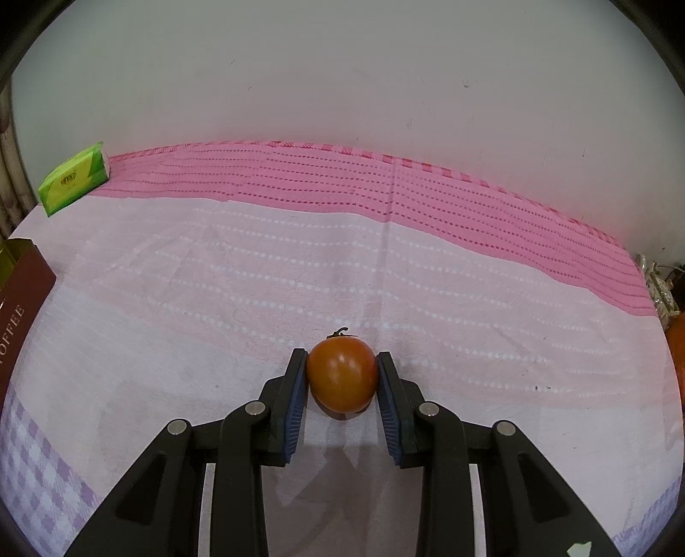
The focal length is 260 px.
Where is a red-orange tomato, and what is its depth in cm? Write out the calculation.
Location: (343, 377)
Edges: (313, 398), (373, 352)
Apparent span = sqrt((373 - 313)^2 + (398 - 352)^2) = 76 px
True span: about 3.1 cm
Distance from the camera = focal length * true span / apparent span = 260 * 3.1 / 76 = 10.6 cm
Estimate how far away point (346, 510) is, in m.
0.081
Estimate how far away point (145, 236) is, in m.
0.177
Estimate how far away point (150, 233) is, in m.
0.180
